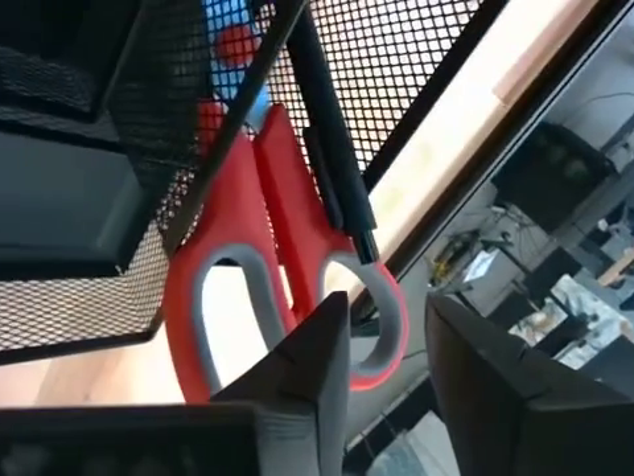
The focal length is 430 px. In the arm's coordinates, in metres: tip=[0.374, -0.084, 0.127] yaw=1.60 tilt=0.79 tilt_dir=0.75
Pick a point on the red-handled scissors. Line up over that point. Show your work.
Red-handled scissors: at (262, 187)
Spot straight below the gripper: (331, 228)
Gap right in the image: about -0.012 m
Gap up in the image: about 0.009 m
Image right, in the arm's axes = (cos(yaw), sin(yaw)) = (cos(1.60), sin(1.60)) = (-0.029, 1.000)
Image up, in the arm's axes = (-sin(yaw), cos(yaw)) = (-1.000, -0.029)
Move = gap right * image right + gap up * image up = -0.012 * (-0.029, 1.000) + 0.009 * (-1.000, -0.029) = (-0.009, -0.012) m
Goal = tip + move = (0.374, -0.084) + (-0.009, -0.012) = (0.365, -0.096) m
Length of the move = sqrt((-0.009)^2 + (-0.012)^2) = 0.015 m
Lined up before moving (within 0.02 m)? 0.015 < 0.02, so yes
